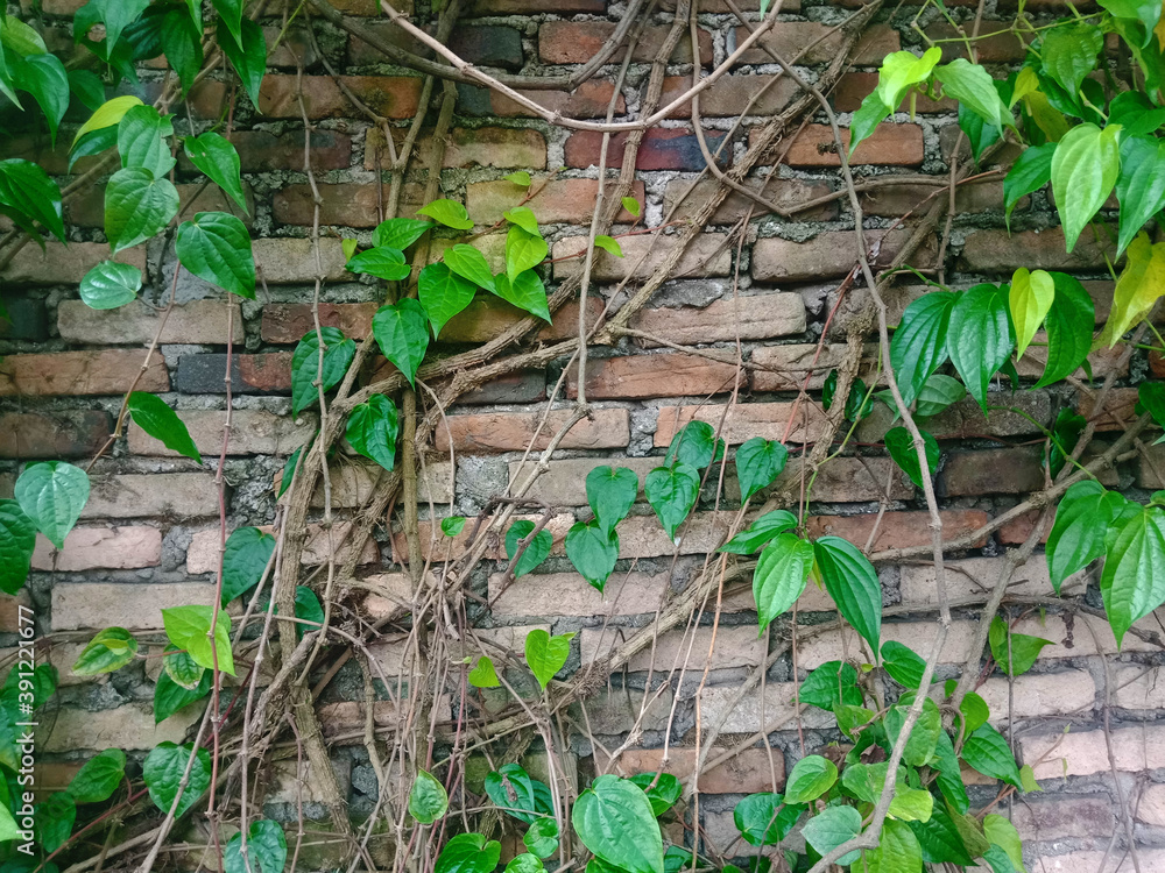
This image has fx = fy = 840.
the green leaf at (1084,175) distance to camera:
710 mm.
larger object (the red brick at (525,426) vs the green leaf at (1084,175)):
The red brick.
